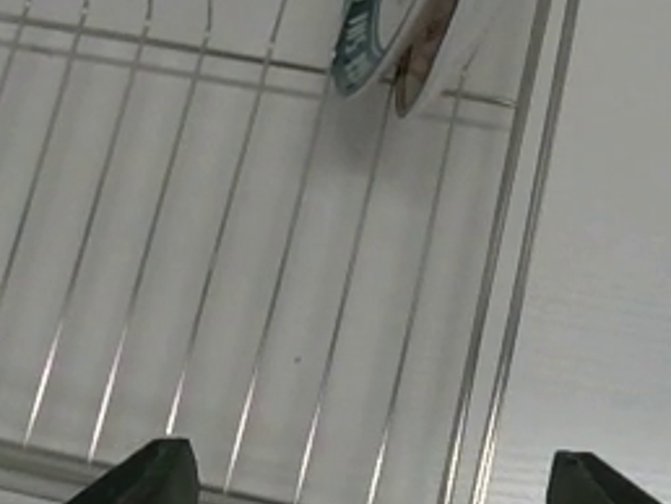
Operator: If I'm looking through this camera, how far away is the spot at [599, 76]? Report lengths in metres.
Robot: Depth: 0.481 m.
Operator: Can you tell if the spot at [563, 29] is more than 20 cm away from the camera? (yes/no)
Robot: yes
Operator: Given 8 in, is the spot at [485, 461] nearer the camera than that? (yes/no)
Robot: no
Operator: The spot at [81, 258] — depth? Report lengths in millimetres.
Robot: 473 mm, roughly.
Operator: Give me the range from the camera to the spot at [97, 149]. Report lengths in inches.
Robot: Looks like 19.4 in.
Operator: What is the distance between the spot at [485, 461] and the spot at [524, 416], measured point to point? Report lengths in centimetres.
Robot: Close to 2.6 cm.
